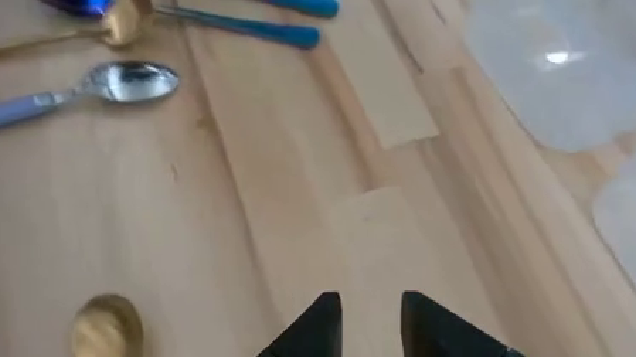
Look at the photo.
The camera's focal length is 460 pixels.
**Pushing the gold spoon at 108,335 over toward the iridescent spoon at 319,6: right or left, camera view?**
right

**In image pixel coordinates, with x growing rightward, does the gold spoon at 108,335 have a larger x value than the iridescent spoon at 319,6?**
no

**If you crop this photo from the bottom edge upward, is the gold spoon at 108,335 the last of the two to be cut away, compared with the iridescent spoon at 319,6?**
no

